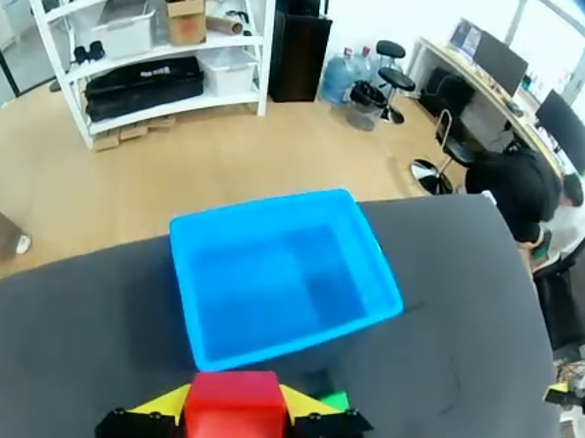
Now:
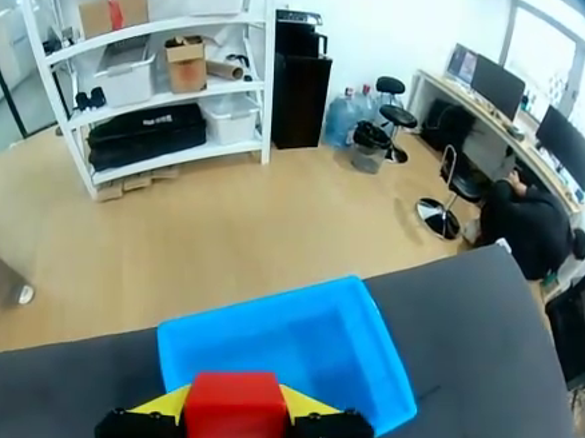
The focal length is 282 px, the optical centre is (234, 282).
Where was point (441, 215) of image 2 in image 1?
[434, 176]
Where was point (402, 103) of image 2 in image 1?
[402, 67]
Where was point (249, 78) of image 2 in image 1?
[248, 33]
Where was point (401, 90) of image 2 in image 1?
[401, 54]
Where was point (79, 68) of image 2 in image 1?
[77, 25]
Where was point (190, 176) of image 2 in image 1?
[186, 126]
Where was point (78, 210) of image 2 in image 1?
[74, 160]
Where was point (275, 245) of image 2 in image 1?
[269, 191]
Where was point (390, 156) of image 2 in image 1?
[386, 116]
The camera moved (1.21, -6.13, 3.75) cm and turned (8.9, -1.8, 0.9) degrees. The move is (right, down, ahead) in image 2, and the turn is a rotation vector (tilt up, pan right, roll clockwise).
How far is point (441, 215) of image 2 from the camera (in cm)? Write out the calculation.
Same point in image 1: (434, 176)
Lens distortion: too large to triangulate
Depth by eye ≈ 144.5 cm
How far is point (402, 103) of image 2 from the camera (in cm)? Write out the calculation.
Same point in image 1: (402, 67)
Lens distortion: too large to triangulate
Depth by eye ≈ 165.1 cm
